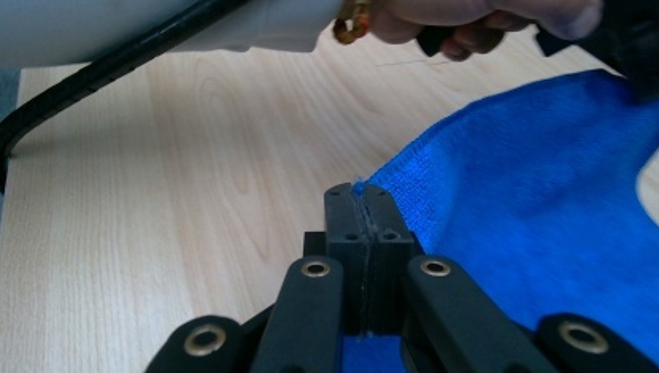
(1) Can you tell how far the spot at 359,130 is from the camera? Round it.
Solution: Around 28 centimeters.
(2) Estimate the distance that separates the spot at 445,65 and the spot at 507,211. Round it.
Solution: Just about 20 centimeters.
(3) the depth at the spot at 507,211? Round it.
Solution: The camera is 23 centimeters from the spot at 507,211.
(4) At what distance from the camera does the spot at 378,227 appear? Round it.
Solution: Roughly 8 centimeters.
